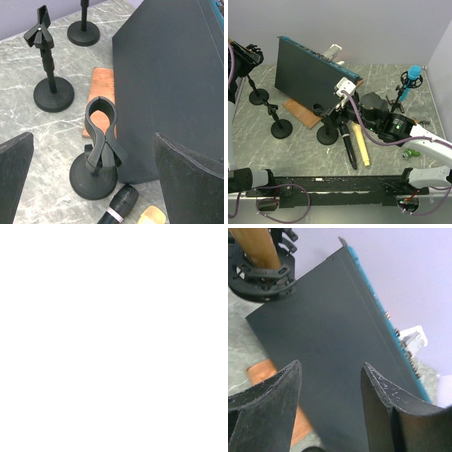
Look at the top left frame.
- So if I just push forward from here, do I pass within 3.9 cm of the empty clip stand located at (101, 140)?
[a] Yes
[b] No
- [b] No
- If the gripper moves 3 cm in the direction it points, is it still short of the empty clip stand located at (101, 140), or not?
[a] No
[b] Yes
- [b] Yes
